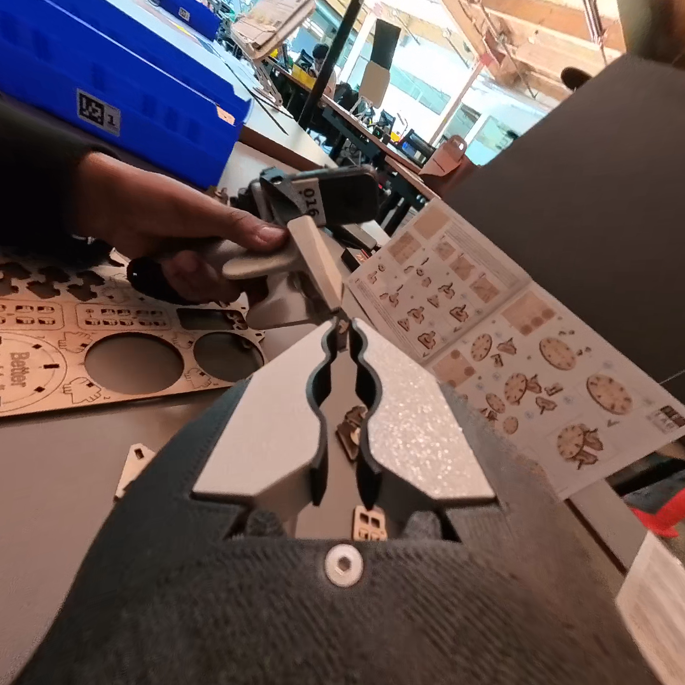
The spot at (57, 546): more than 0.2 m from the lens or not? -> No
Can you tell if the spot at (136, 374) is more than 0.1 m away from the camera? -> Yes
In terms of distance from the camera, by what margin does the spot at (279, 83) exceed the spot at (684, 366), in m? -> 3.535 m
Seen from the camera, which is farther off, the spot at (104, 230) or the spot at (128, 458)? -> The spot at (104, 230)
